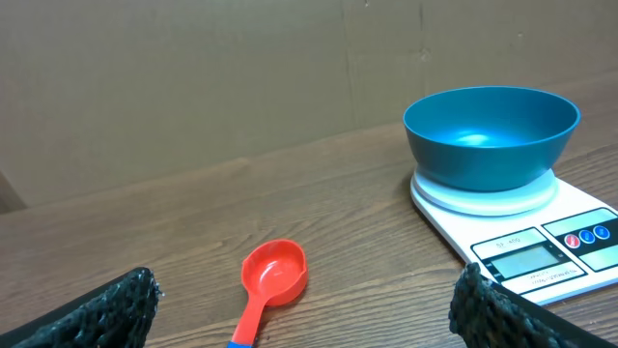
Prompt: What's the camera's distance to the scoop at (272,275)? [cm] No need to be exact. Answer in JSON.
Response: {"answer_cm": 31}

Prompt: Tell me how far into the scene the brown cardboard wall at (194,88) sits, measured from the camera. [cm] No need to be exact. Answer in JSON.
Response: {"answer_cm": 54}

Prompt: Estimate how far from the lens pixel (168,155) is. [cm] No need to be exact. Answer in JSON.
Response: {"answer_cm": 59}

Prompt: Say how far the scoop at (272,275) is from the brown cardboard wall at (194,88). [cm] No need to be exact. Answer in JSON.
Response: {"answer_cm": 38}

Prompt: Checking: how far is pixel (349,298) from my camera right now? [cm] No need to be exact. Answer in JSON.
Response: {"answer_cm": 29}

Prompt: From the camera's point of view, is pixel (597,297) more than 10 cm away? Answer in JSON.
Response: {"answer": true}

